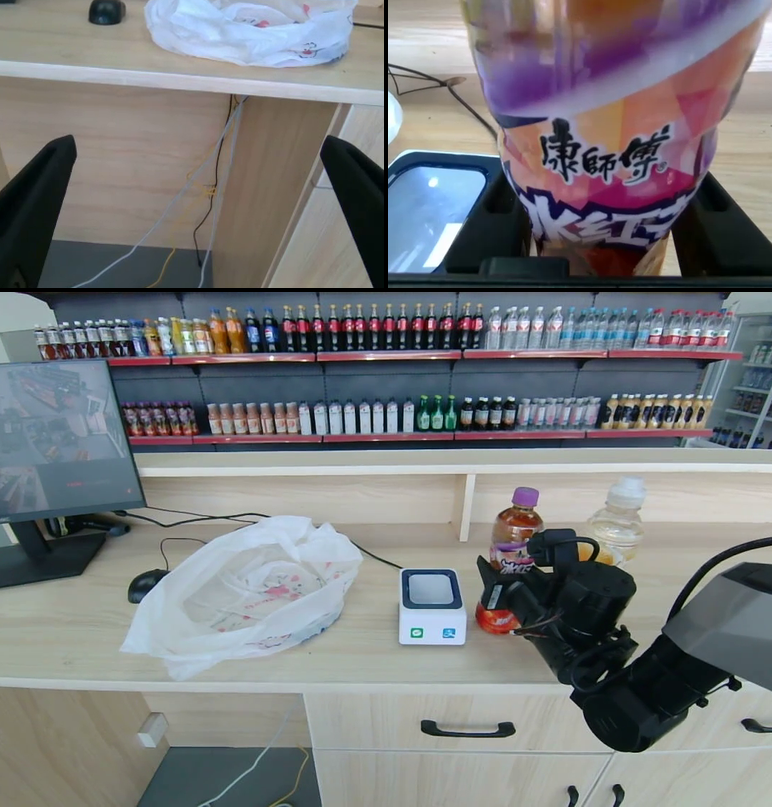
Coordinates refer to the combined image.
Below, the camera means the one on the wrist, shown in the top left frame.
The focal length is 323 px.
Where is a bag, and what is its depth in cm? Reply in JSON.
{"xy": [250, 15], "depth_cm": 57.3}
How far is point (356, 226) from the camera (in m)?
0.108
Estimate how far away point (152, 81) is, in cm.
36.7
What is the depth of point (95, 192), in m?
1.180
